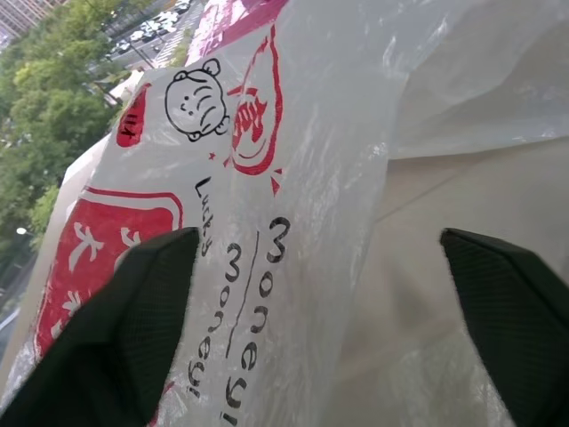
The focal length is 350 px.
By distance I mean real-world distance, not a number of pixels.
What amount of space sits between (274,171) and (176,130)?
7.9cm

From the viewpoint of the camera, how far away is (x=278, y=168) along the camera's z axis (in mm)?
131

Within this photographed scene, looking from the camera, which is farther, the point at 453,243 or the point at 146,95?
the point at 146,95

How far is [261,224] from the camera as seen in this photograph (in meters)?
0.126

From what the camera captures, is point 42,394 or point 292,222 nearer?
point 42,394

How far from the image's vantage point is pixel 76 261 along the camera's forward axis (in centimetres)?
17.4

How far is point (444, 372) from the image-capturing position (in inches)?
4.89

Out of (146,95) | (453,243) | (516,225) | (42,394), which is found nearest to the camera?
(42,394)

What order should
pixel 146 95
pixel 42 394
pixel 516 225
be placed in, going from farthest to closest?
pixel 146 95 → pixel 516 225 → pixel 42 394

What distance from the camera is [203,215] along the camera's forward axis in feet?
0.528

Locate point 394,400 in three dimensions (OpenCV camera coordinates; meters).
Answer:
(0.041, 0.069, 0.128)

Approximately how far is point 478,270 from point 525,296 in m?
0.013

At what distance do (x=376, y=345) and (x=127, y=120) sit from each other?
17.1 cm

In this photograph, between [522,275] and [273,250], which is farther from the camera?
[273,250]

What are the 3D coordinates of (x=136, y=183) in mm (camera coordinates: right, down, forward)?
(-76, -16, 180)

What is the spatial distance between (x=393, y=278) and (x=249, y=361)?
78 mm

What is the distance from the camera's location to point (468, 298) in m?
0.086

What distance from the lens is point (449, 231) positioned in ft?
0.347

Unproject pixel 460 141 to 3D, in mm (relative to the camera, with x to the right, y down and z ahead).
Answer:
(86, -36, 171)

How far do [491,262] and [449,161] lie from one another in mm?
108

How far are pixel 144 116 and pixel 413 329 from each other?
17.0 centimetres

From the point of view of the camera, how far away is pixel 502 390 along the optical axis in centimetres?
7.3

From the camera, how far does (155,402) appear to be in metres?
0.071
